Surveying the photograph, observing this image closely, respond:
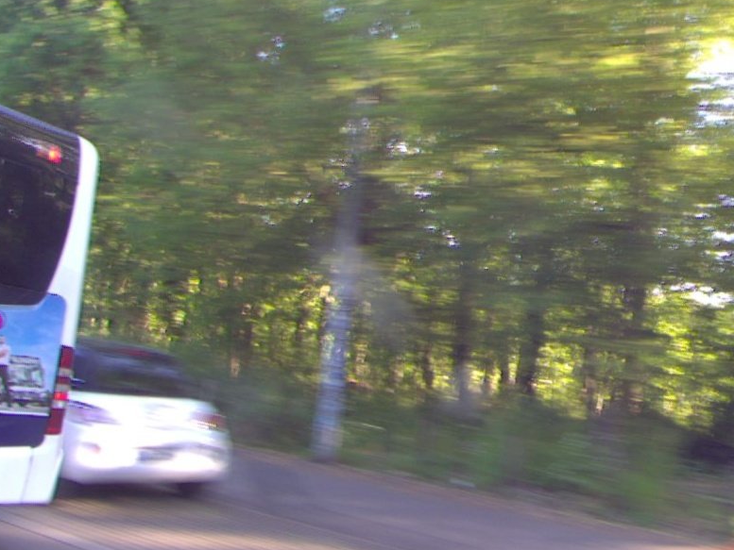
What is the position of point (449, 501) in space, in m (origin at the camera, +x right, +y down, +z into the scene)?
(0.95, 2.54, 10.76)

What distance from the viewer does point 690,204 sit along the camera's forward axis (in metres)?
10.9

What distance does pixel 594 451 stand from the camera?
11170 millimetres

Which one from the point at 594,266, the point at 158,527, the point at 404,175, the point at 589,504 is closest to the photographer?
the point at 158,527

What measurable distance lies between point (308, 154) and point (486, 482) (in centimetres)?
462

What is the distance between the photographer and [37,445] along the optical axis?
19.7ft

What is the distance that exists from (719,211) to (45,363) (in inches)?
283

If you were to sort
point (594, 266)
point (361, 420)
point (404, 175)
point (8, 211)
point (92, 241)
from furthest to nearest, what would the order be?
point (361, 420), point (404, 175), point (594, 266), point (92, 241), point (8, 211)

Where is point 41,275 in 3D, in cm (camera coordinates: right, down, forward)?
(-184, 3, 604)

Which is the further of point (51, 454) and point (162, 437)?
point (162, 437)

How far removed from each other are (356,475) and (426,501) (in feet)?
6.08

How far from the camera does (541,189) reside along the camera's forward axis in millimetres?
10750

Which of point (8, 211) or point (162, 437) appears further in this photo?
point (162, 437)

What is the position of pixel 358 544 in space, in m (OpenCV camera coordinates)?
(-0.08, 2.31, 8.30)

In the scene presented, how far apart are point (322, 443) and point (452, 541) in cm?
464

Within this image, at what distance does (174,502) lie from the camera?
9.73 metres

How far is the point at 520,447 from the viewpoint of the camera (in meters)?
11.4

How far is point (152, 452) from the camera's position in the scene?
357 inches

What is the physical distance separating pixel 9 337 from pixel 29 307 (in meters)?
0.21

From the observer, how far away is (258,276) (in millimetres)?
16987

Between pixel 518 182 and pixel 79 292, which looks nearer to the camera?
pixel 79 292

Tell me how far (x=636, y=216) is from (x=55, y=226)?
7084 millimetres

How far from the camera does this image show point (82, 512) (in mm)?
6262
